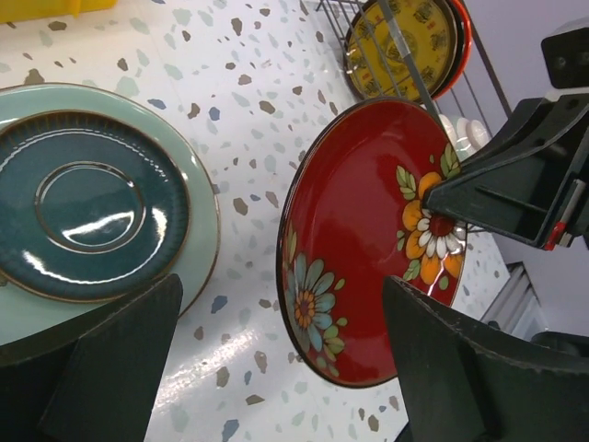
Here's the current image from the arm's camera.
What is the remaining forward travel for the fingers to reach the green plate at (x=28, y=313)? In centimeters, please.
2.6 cm

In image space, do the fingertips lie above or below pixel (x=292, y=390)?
Above

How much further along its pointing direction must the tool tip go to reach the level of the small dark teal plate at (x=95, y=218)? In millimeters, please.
96 mm

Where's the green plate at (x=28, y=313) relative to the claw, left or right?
Left

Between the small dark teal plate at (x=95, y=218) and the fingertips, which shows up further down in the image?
The fingertips

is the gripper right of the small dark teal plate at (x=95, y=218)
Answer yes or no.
Yes

